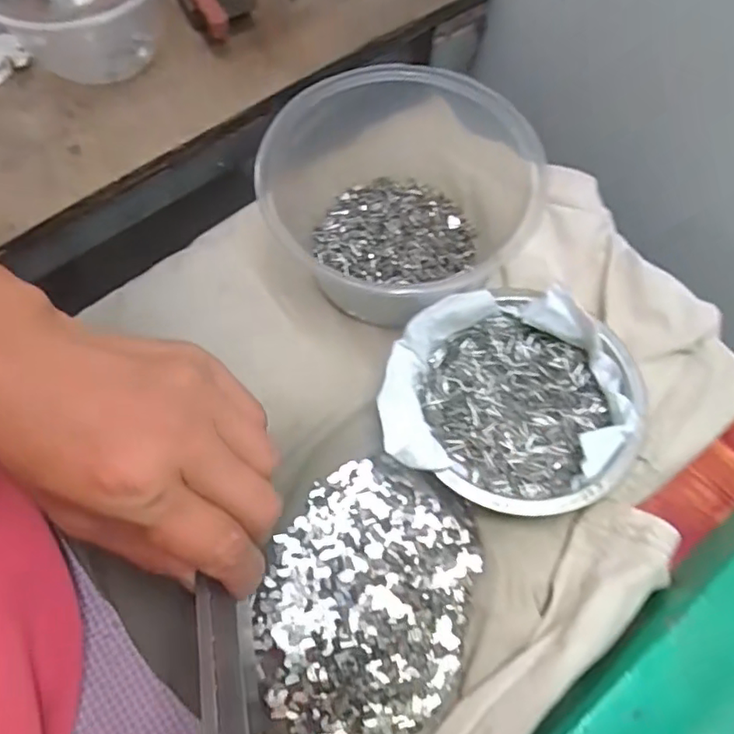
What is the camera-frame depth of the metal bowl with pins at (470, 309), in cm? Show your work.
Edges: (377, 400), (645, 400)
Physical size parallel to the image plane ≈ 13.7 cm
Size in the image = 645 − 377 = 268 px
Focal length ≈ 610 px
Distance from the camera = focal length × physical size ÷ size in the image = 610 × 13.7 ÷ 268 = 31.2 cm
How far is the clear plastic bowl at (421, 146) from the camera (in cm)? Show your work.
Edges: (255, 194), (545, 194)
Physical size parallel to the image plane ≈ 16.7 cm
Size in the image = 545 − 255 = 290 px
Distance from the camera = focal length × physical size ÷ size in the image = 610 × 16.7 ÷ 290 = 35.1 cm
